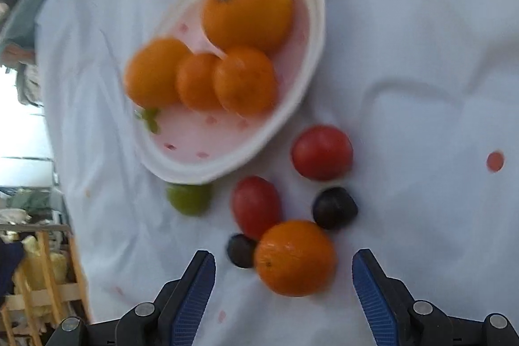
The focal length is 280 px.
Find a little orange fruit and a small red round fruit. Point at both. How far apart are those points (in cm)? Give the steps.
Little orange fruit: at (295, 255), depth ≈ 13.2 cm
Small red round fruit: at (322, 153), depth ≈ 13.7 cm
Difference across the image ≈ 5.2 cm
Depth difference = 13.7 − 13.2 = 0.5 cm
Distance = √(difference across the image² + depth difference²) = √(5.2² + 0.5²) = 5.2 cm
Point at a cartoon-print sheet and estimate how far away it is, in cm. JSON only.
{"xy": [483, 75], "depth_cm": 10.7}
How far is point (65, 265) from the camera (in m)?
1.36
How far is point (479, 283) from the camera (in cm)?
9.9
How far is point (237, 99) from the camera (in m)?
0.15
